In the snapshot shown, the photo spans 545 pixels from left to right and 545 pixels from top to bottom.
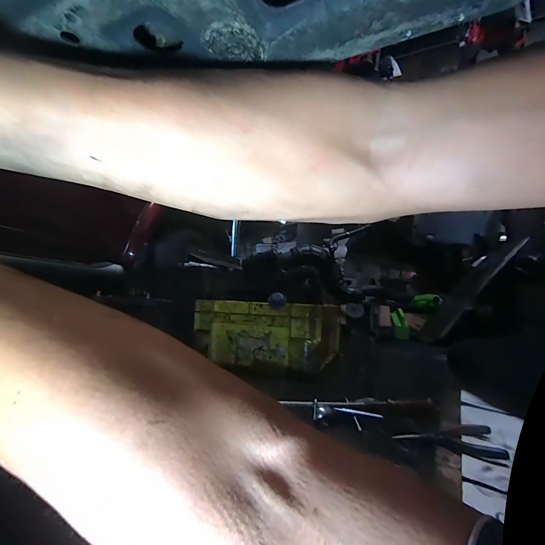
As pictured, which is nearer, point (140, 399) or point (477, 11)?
point (140, 399)

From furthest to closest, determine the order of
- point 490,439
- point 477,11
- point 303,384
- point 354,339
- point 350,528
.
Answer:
point 354,339 > point 303,384 > point 490,439 > point 477,11 > point 350,528

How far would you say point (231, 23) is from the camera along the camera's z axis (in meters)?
0.163

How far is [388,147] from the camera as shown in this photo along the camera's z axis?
0.172 metres

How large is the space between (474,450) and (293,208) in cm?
45.2

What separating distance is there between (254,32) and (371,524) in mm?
237

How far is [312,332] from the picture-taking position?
2.722ft

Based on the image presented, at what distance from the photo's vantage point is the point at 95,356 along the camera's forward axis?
12.8 centimetres

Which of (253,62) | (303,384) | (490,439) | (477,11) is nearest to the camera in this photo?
(477,11)

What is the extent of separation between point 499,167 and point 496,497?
363mm

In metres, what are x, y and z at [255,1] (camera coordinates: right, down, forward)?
(-0.009, -0.139, 0.154)

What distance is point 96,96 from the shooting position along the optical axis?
0.511ft

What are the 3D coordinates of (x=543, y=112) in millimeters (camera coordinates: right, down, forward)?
(125, -74, 139)

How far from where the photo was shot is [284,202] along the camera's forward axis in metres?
0.187

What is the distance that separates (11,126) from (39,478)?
0.166 metres

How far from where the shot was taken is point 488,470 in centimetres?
38.3

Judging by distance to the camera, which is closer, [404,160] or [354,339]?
[404,160]

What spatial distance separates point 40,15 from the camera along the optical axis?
0.539ft

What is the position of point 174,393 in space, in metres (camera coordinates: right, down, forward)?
(-0.045, 0.055, 0.137)

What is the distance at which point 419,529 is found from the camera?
0.348ft

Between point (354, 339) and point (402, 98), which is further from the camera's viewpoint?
point (354, 339)

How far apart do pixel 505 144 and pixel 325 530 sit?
187 millimetres

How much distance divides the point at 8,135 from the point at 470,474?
542 mm
